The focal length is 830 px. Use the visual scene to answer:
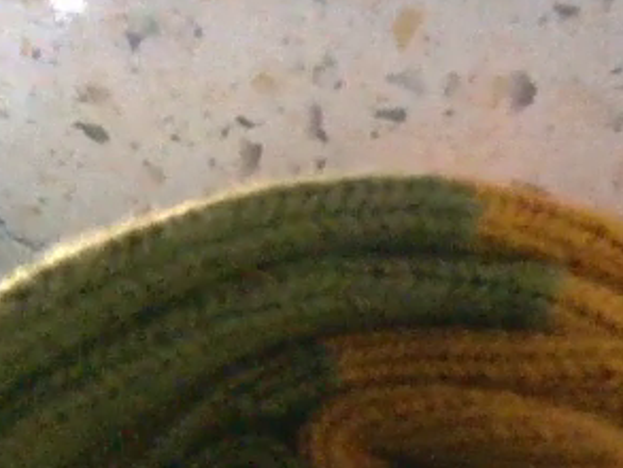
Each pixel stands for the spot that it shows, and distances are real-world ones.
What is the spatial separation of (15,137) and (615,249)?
5.0cm

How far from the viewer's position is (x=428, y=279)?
0.060m

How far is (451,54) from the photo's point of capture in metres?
0.062

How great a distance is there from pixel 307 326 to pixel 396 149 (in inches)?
0.65

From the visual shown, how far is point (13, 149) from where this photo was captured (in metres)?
0.073

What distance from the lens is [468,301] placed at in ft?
0.196

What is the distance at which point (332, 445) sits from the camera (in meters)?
0.060

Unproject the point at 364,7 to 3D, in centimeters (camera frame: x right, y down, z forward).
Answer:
(0.4, -1.6, 6.1)

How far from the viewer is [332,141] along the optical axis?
2.65 inches

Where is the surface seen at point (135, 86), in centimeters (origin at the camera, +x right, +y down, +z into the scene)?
(-1.4, -1.2, 6.8)

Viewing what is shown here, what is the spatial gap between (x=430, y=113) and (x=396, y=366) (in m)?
0.020

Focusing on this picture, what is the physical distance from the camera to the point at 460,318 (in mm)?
60

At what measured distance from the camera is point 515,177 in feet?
0.217

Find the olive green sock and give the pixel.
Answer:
[194,422]
